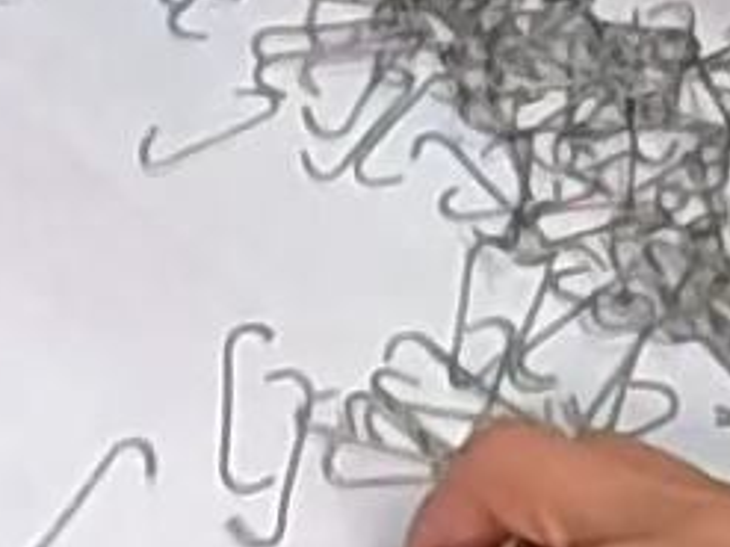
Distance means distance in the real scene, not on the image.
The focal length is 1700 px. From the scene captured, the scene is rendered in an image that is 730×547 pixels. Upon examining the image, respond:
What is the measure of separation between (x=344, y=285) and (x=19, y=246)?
2.99 inches

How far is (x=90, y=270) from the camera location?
0.389 meters

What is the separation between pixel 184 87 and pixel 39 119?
0.122 ft

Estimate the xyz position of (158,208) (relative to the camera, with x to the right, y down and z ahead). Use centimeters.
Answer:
(-4.9, -1.6, 40.2)

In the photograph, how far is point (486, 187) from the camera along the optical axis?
1.374 feet

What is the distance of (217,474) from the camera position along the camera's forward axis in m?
0.365

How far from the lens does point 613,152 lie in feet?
1.413

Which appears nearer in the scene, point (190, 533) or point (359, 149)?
point (190, 533)

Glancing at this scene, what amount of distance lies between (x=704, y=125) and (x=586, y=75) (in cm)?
3.1

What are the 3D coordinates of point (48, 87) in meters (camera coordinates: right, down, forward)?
(-0.078, -0.046, 0.418)

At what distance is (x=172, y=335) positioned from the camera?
0.382 metres

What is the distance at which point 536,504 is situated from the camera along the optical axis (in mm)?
320

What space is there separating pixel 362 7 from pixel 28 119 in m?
0.092

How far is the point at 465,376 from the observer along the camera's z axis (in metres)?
0.389

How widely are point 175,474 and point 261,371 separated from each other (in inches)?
1.28

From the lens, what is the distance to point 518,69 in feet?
1.446

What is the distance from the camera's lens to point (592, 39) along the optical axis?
44.9 cm

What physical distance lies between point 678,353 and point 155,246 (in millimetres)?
122

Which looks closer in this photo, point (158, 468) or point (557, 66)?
point (158, 468)

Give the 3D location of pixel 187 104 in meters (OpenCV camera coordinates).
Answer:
(-0.044, -0.042, 0.420)
